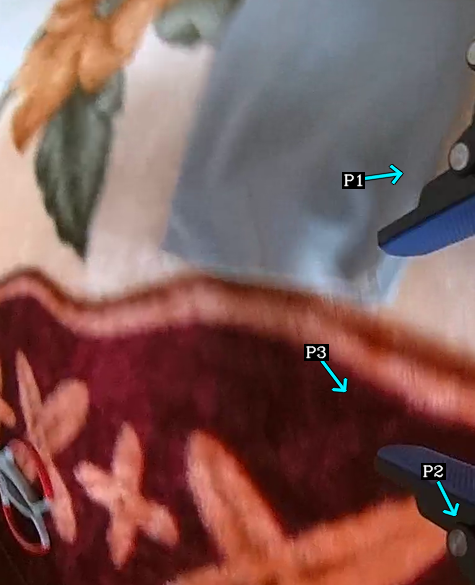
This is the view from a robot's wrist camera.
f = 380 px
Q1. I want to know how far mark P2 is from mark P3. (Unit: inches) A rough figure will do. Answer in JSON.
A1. {"value_in": 4}

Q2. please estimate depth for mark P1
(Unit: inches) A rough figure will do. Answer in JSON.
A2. {"value_in": 6}

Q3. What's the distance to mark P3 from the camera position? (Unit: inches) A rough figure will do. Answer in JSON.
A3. {"value_in": 6}

